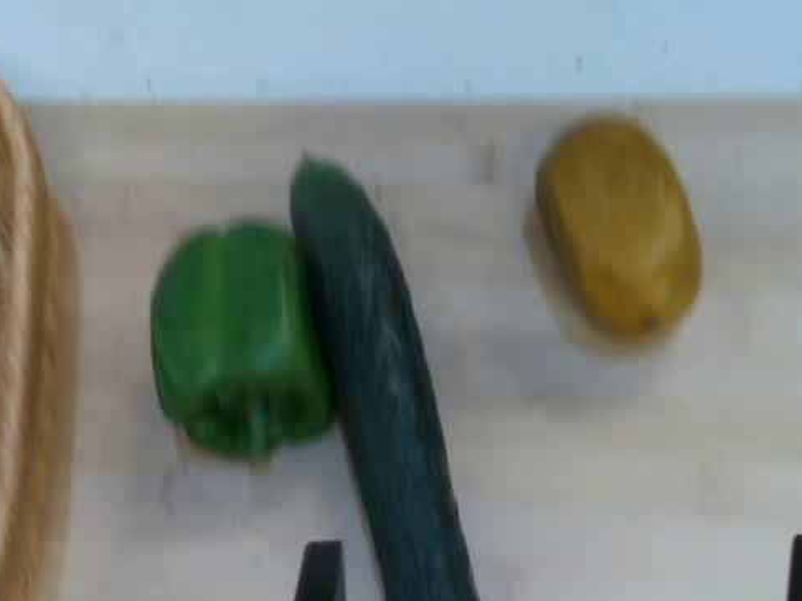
Q: If a visual-servo error is the yellow-brown potato located at 611,197's pixel position minus the cucumber located at 358,288's, does the x part of that error point left or right?
A: right
Q: Would it be wrong to deny that the yellow-brown potato located at 611,197 is to the right of the green pepper located at 240,375, from the camera's perspective?
A: yes
Q: Suppose the image is rotated 180 degrees. Which of the yellow-brown potato located at 611,197 or the green pepper located at 240,375 would end up nearer the bottom edge?
A: the yellow-brown potato
Q: If pixel rows were numbered from the bottom of the photo upward, which of the yellow-brown potato located at 611,197 or the green pepper located at 240,375 would sit on a lower-numbered row?
A: the green pepper
Q: Would the green pepper located at 240,375 be in the half of this photo touching the neighbouring image if the neighbour went on the left?
A: yes
